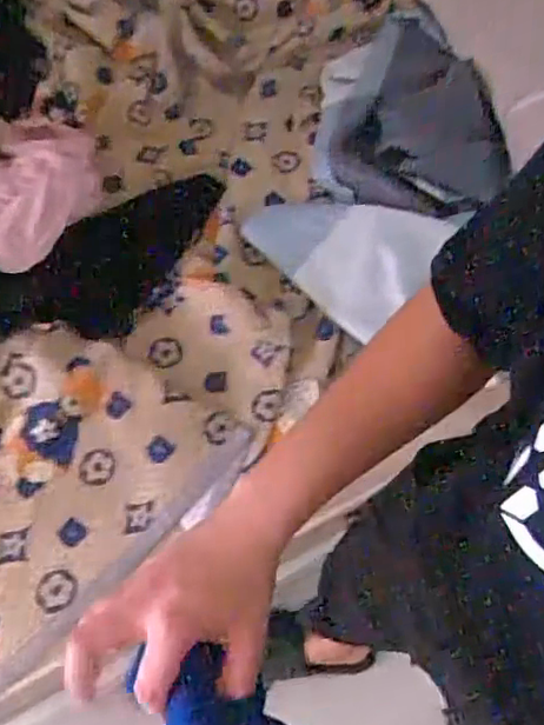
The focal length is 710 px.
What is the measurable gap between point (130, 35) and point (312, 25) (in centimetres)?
37.7

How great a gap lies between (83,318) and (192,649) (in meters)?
0.832

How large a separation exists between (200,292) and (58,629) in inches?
21.22

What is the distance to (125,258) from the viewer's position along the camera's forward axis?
47.58 inches

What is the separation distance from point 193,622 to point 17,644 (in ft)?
2.178

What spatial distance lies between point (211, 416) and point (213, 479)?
0.101 m

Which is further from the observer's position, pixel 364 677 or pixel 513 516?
pixel 364 677

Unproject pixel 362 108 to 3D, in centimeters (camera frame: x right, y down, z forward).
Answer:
(16.9, -47.8, 131.1)

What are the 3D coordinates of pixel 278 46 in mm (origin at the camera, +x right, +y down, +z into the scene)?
(12, -611, 1346)

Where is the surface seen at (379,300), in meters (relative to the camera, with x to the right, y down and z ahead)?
(0.181, -0.104, 1.185)

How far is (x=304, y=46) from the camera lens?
1.360m

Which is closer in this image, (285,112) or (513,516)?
(513,516)

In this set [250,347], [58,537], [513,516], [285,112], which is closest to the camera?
[513,516]

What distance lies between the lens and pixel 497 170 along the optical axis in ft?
4.116

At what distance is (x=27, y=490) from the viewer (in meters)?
1.099

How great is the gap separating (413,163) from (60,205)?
2.110 ft

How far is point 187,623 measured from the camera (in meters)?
0.460

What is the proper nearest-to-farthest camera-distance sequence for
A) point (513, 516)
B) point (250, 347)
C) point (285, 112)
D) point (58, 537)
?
point (513, 516) < point (58, 537) < point (250, 347) < point (285, 112)

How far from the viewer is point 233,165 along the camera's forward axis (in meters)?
1.349

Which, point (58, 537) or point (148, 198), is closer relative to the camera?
point (58, 537)

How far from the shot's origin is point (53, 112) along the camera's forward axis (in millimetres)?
1368

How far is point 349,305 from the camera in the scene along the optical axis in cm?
119.1

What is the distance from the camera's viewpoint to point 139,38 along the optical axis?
1.432 metres
